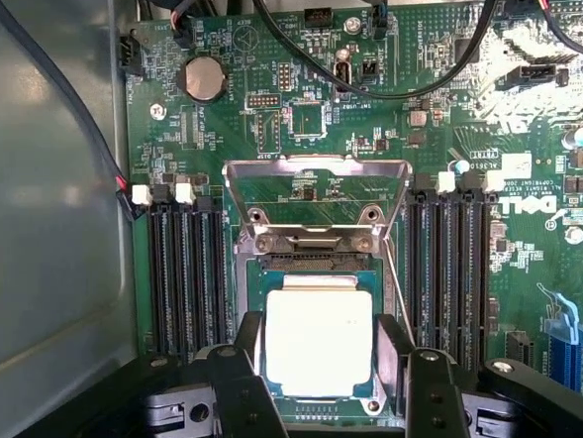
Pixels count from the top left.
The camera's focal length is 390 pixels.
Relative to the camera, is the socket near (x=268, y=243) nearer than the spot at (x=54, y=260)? No.
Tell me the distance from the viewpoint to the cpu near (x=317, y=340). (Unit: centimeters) Approximately 14.2 centimeters.
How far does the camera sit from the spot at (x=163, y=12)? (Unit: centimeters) Approximately 20.2 centimeters.
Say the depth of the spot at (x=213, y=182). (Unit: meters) Approximately 0.192 meters.
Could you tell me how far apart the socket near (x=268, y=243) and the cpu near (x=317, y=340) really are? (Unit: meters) Approximately 0.057 meters.
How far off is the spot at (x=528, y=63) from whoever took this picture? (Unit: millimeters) Approximately 178 millimeters.
